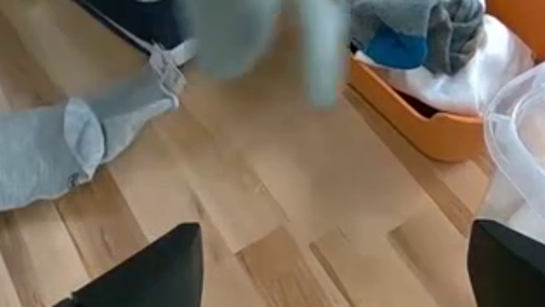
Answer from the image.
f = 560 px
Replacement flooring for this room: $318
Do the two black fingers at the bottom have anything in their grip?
No, nothing visible
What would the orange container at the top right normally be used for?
It is normally used for storing or carrying things.
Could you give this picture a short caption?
Fabric items and bins on a wooden floor
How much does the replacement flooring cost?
$318
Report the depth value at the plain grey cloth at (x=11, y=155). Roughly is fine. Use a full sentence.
The range from the camera to the plain grey cloth at (x=11, y=155) is 41 centimetres.
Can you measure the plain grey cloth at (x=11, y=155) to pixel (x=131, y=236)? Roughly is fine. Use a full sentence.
The estimated distance from pixel (x=131, y=236) to the plain grey cloth at (x=11, y=155) is 11 centimetres.
